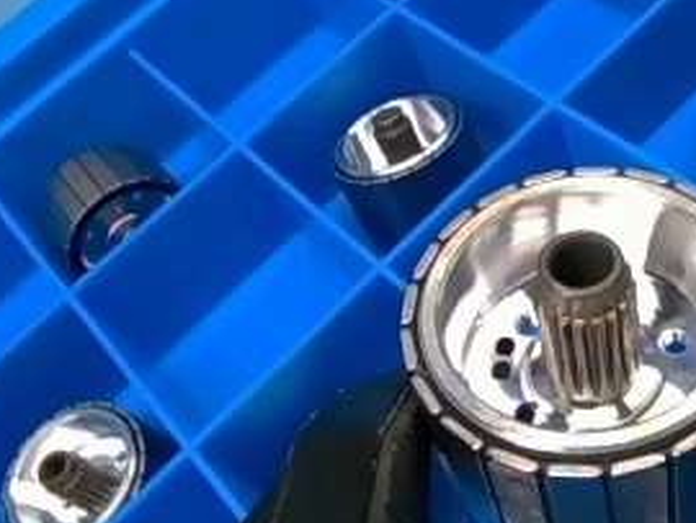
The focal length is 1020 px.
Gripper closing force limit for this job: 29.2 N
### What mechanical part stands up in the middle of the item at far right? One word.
Shaft

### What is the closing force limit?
29.2 N

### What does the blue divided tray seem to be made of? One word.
Plastic

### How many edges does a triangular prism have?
Nine edges

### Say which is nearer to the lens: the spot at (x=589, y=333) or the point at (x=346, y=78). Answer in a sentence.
Of the spot at (x=589, y=333) and the point at (x=346, y=78), nearest the camera position is the spot at (x=589, y=333).

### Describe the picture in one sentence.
Several round metal parts with dark ribbed sides, most showing a splined central shaft, sit in or above a blue compartmented tray, with a black gripper finger at the bottom.

